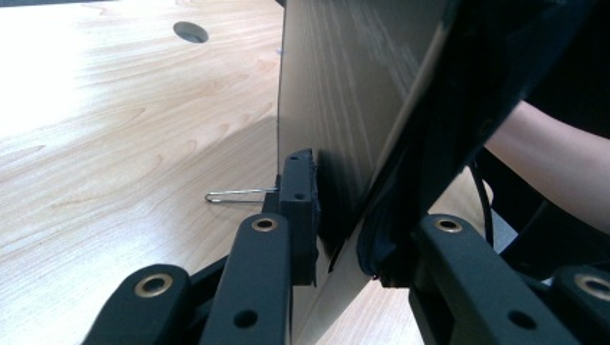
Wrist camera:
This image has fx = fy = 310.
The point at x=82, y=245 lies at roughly 24 centimetres from the camera.
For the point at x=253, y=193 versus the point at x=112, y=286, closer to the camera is the point at x=112, y=286.
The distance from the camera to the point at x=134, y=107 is 33 centimetres.
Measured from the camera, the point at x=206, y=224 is 29 centimetres away.
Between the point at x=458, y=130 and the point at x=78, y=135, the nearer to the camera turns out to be the point at x=458, y=130.
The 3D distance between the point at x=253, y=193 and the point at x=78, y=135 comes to 17 centimetres.
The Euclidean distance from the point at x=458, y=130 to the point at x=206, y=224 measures 27 centimetres.
